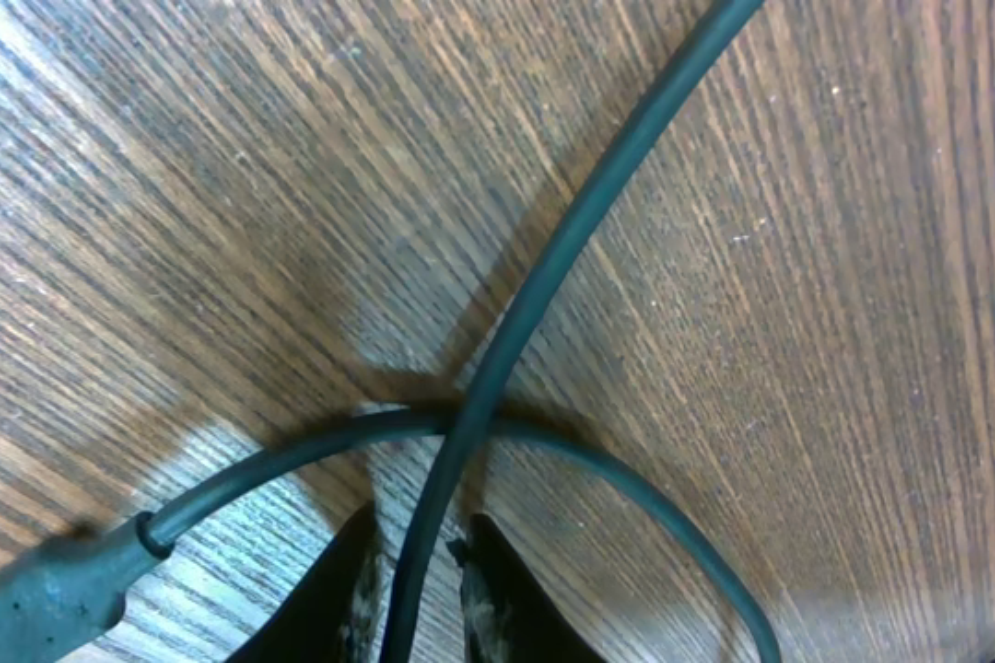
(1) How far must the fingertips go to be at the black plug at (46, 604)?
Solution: 0.05 m
